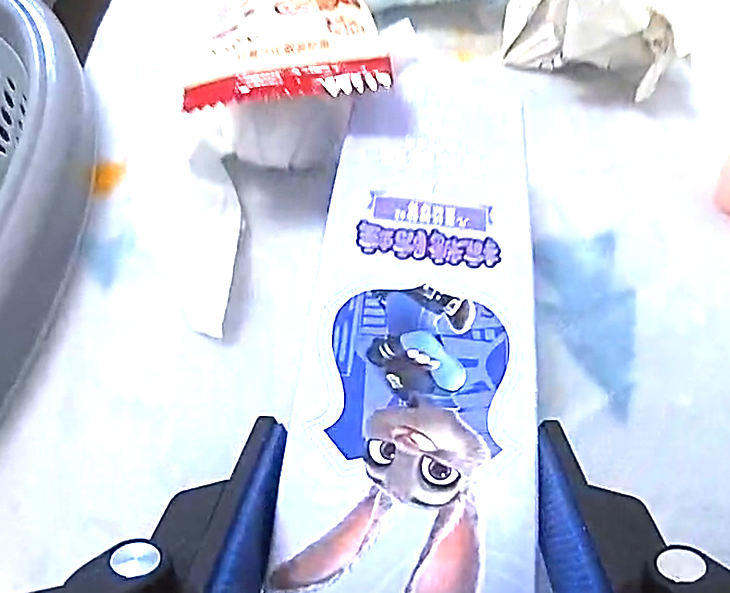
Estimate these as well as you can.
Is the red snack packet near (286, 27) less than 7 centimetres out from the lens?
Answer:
No.
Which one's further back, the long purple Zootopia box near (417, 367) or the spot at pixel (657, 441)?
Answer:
spot at pixel (657, 441)
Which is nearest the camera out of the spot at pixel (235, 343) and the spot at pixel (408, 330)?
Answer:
spot at pixel (408, 330)
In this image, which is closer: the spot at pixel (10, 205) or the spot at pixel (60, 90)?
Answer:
spot at pixel (10, 205)
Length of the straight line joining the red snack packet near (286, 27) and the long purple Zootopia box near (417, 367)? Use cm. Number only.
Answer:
9.4
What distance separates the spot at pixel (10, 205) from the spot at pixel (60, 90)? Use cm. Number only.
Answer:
4.4
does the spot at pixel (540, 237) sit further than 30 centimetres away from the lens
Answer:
No.
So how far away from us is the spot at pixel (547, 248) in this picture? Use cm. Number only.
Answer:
18.0
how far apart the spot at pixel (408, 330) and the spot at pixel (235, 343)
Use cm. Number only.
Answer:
5.1
